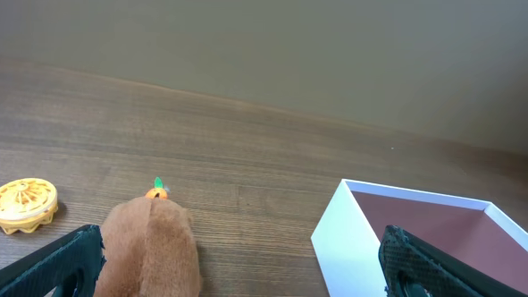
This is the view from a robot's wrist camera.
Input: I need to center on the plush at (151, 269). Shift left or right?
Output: Left.
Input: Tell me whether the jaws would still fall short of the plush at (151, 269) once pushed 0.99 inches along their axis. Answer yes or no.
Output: Yes.
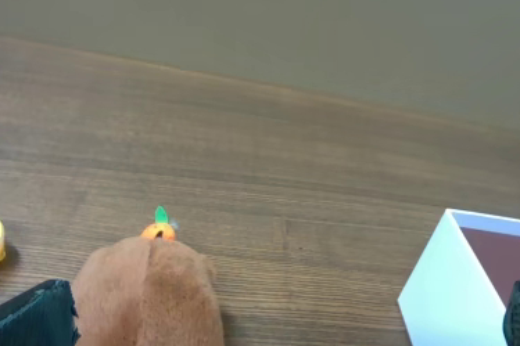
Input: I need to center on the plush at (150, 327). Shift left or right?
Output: Left.
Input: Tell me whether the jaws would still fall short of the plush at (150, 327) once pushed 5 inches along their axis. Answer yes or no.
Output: No.
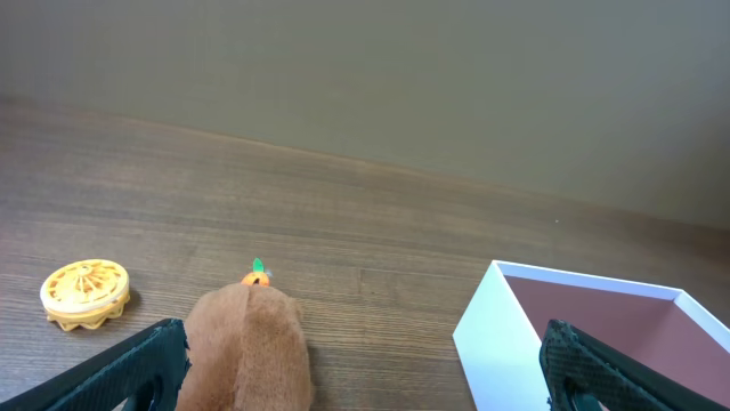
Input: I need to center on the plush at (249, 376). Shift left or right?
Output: Left.
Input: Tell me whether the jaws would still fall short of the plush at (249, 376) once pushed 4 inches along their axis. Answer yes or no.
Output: No.
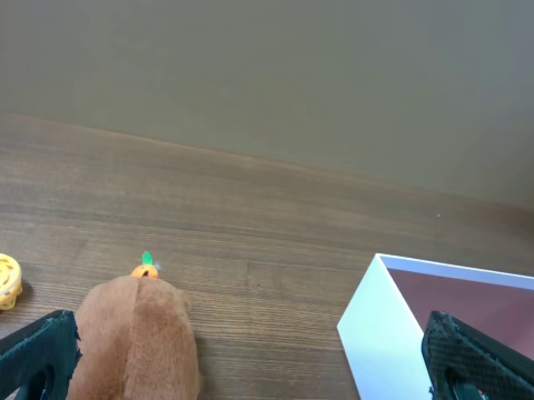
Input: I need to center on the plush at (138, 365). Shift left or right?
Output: Left.
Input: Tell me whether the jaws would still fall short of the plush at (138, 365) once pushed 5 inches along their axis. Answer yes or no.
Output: No.
